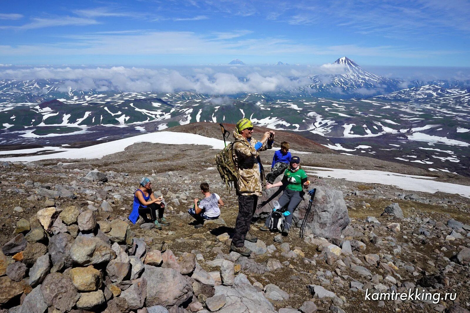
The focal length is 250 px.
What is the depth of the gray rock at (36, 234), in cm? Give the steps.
Opposite edges: (25, 236), (46, 236)
Physical size ≈ 38.2 cm
Size in pixels = 46 - 25 = 21 px
Distance from the camera = focal length × physical size / size in pixels = 250 × 38.2 / 21 = 454.8 cm
